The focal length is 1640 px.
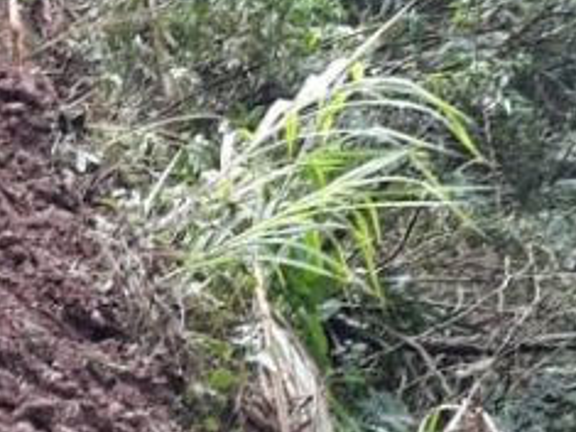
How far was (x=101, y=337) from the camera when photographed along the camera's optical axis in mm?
3657

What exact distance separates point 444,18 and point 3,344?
2152mm

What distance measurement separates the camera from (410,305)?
4.48 m

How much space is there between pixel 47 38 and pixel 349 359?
1.48m

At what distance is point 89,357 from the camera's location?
353 centimetres

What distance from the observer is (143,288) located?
3721 mm

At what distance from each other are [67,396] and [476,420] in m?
0.87

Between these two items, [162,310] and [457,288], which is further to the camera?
[457,288]

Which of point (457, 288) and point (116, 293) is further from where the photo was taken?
point (457, 288)

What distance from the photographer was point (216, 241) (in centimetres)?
384

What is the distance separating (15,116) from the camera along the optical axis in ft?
14.0

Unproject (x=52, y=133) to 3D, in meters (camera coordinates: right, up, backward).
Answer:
(-0.62, 0.22, -4.28)

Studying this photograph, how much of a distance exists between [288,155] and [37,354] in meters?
1.00

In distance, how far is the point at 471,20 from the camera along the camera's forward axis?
15.9 feet

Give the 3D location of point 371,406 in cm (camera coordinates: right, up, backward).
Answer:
(21, -47, -411)

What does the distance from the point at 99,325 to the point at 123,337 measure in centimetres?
6

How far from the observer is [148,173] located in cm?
428

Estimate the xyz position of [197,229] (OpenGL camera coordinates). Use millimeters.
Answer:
(-217, -32, -3912)

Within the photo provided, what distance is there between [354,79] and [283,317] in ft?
3.09

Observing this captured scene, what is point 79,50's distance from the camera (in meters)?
4.89
